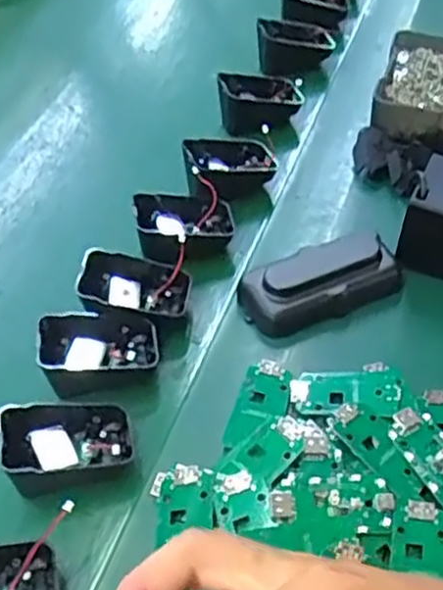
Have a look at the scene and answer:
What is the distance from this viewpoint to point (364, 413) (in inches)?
15.77

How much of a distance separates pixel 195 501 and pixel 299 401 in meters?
0.086

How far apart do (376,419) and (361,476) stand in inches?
1.63

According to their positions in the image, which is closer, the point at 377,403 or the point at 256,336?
the point at 377,403

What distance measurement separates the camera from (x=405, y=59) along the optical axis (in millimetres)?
622

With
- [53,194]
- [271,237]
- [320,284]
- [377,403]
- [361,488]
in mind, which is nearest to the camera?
[361,488]

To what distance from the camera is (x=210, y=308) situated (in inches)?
19.54

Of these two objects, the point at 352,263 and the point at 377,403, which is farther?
the point at 352,263

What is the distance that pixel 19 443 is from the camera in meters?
0.393

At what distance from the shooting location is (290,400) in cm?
41.5

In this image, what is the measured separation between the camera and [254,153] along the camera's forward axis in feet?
1.944

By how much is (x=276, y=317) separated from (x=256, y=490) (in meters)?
0.125

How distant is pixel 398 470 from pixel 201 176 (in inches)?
10.36

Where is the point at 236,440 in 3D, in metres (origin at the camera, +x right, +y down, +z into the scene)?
(0.009, 0.084, 0.404)

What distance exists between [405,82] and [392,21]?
0.175 metres

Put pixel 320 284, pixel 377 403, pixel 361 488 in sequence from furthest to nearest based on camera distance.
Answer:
pixel 320 284, pixel 377 403, pixel 361 488

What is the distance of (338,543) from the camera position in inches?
13.38

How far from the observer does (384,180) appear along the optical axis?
554mm

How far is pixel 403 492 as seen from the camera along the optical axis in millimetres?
366

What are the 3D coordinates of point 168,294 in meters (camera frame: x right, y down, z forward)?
(-0.035, 0.001, 0.491)

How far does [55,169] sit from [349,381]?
0.328 m

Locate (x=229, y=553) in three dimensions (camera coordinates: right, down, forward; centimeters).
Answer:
(0.3, 9.3, 25.1)
